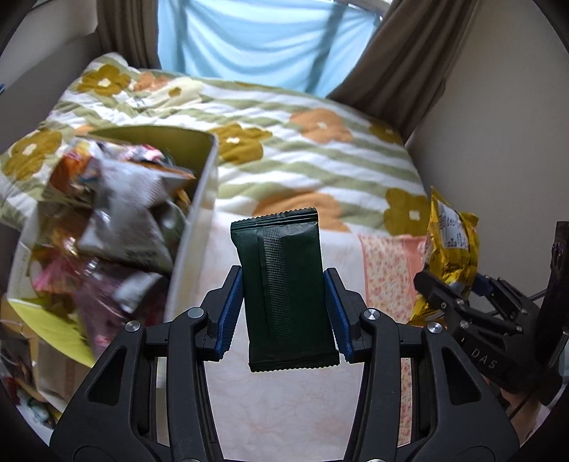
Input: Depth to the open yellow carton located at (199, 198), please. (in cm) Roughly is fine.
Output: Its depth is about 22 centimeters.
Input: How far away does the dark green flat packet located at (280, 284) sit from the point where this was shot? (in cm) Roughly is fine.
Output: It's about 11 centimeters away.
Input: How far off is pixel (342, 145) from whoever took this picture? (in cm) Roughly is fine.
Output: 84 centimeters, roughly.
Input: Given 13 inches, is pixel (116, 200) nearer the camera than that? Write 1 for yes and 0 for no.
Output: 1
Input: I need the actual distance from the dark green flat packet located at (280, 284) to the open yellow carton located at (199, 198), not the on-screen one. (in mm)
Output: roughly 148 millimeters
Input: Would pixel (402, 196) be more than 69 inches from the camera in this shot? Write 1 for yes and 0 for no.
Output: 0
